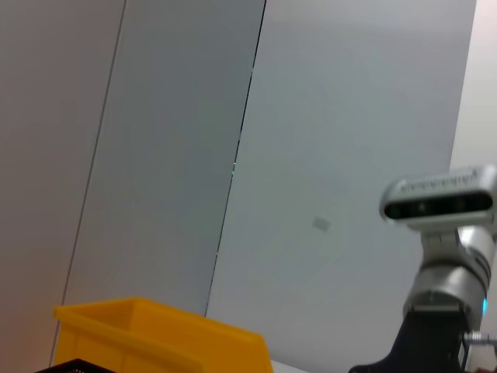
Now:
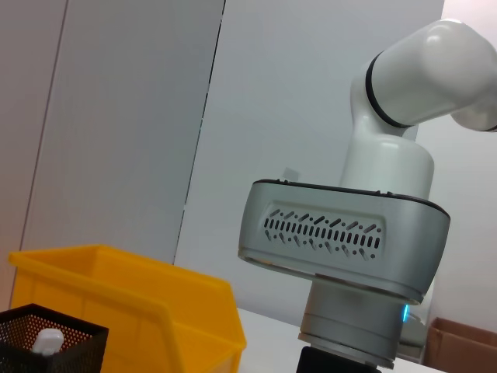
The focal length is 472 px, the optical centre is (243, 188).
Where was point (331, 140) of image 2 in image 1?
[360, 189]
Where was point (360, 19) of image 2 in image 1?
[384, 72]
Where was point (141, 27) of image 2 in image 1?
[176, 90]
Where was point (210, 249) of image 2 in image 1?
[241, 298]
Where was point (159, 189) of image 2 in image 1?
[192, 239]
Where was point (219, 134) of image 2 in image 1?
[249, 185]
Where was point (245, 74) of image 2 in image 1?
[273, 128]
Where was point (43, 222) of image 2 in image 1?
[84, 276]
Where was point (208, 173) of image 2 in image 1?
[239, 223]
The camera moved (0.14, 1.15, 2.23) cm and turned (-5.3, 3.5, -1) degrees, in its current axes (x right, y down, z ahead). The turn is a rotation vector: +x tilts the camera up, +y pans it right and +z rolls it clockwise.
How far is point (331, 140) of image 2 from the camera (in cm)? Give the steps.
Match in image 1: (360, 189)
Lens distortion: small
Corrected for the turn = (360, 189) rotated by (5.3, -3.5, 1) degrees = (331, 147)
Parallax in y = 147 - 140 = 7 px, too small to triangulate
Estimated depth ≈ 87.7 cm
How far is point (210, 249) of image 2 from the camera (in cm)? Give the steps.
Match in image 1: (241, 298)
Lens distortion: small
Corrected for the turn = (241, 298) rotated by (5.3, -3.5, 1) degrees = (211, 253)
Parallax in y = 253 - 249 = 4 px, too small to triangulate
Estimated depth ≈ 94.4 cm
